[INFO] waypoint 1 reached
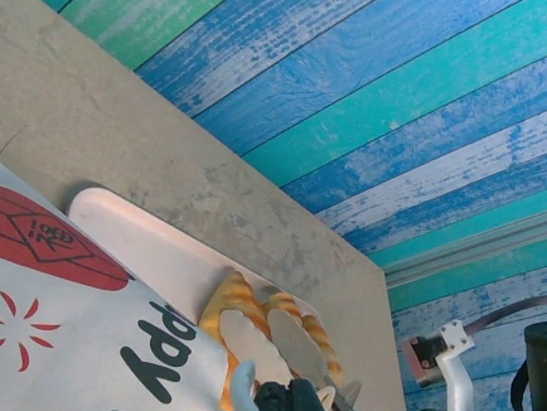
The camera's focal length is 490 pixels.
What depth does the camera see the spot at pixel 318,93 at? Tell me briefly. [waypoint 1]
Close to 24.1 inches.
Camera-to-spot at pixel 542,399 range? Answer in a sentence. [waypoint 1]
Its depth is about 11.6 inches.
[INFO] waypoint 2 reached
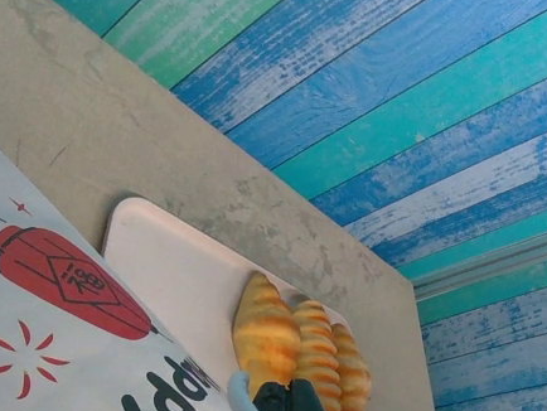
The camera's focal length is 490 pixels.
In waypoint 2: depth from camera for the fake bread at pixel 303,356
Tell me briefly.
20.4 inches or so.
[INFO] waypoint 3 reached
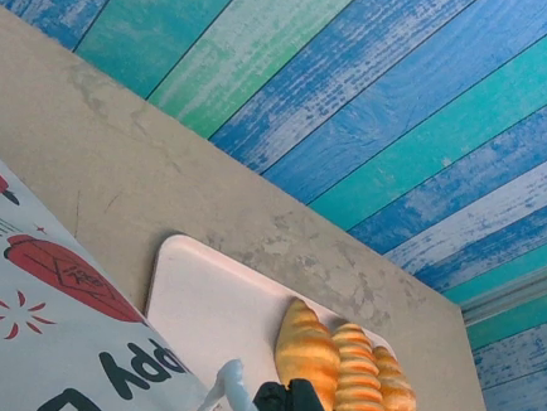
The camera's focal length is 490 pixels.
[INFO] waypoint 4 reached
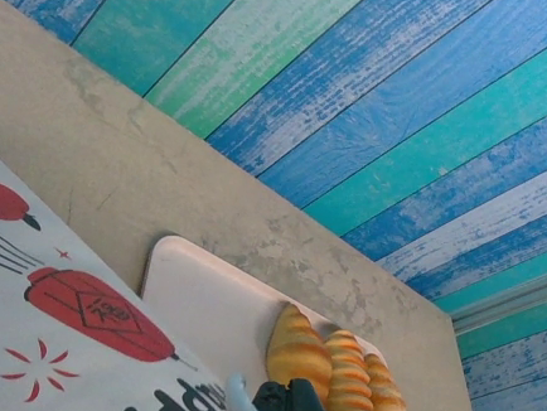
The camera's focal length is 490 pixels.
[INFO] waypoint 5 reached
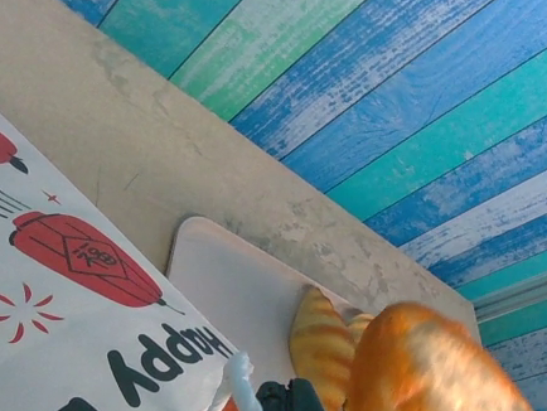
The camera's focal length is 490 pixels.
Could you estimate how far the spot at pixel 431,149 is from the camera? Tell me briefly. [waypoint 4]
Estimated at 26.5 inches.
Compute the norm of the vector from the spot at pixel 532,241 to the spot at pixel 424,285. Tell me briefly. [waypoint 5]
~8.0 inches
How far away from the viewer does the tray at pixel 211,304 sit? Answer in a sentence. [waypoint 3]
The depth is 19.4 inches.
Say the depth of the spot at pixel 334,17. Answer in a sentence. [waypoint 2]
The spot at pixel 334,17 sits about 21.1 inches away.
